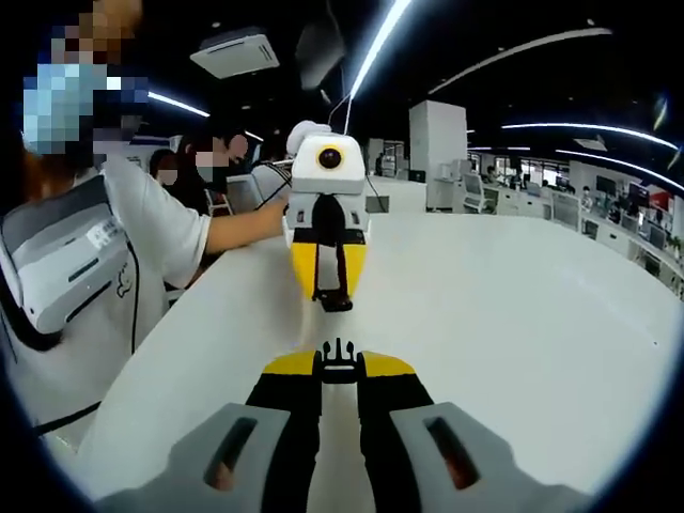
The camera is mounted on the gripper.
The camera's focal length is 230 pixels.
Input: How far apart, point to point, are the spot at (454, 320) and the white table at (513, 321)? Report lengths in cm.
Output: 7 cm
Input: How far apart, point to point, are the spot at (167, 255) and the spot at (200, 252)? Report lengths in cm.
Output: 7 cm
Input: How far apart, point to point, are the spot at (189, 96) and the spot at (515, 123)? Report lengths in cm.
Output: 712 cm
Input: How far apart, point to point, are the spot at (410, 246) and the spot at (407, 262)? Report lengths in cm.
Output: 7 cm
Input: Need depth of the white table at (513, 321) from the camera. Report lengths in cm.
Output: 18 cm
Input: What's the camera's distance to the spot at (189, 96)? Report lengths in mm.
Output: 2805 mm
